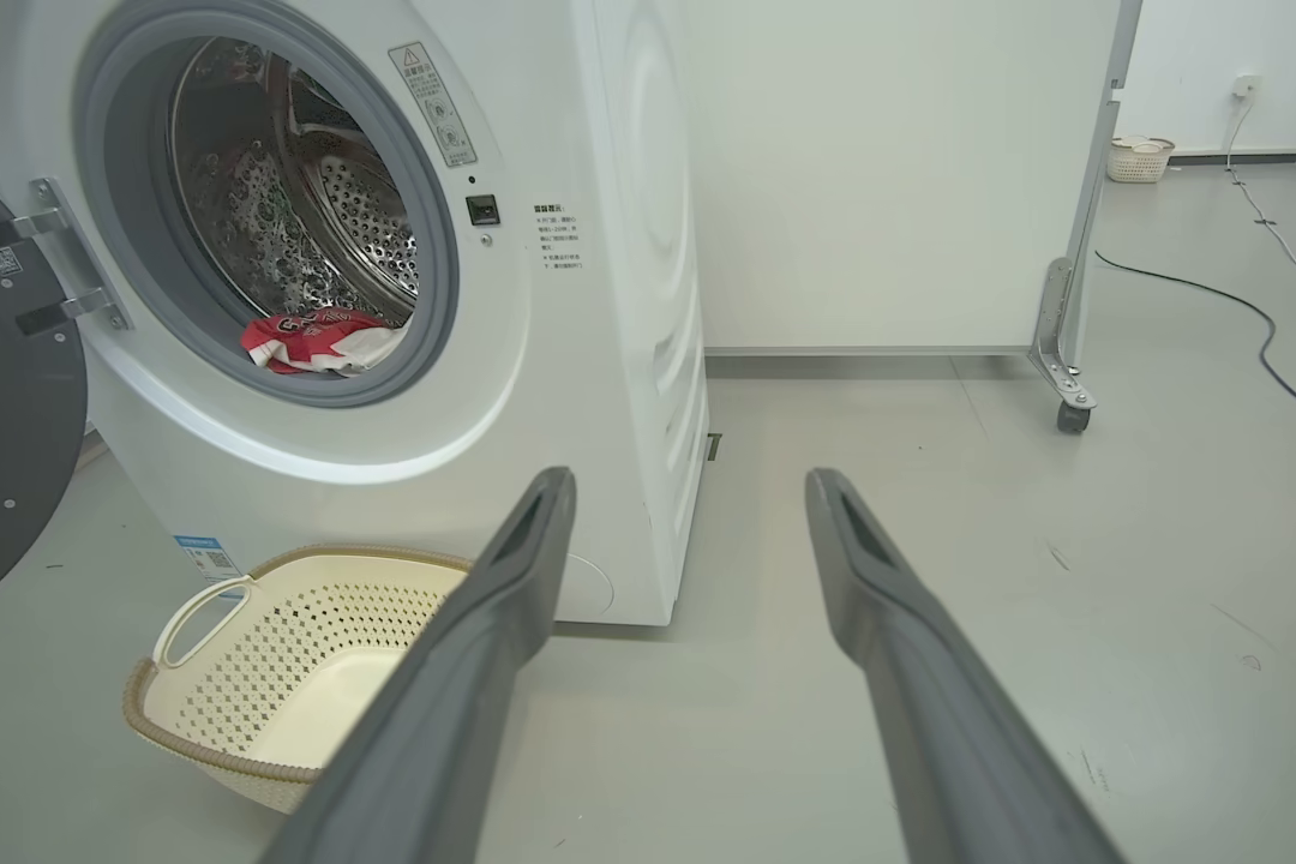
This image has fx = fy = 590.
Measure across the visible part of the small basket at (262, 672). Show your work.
Real span ~ 23.5 cm
Endpoints: (197, 762), (355, 546)
Span in the image = sqrt((355 - 197)**2 + (762 - 546)**2) = 268 px
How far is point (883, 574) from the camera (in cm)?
9.3
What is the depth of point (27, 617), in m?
0.785
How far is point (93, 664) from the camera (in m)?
0.699
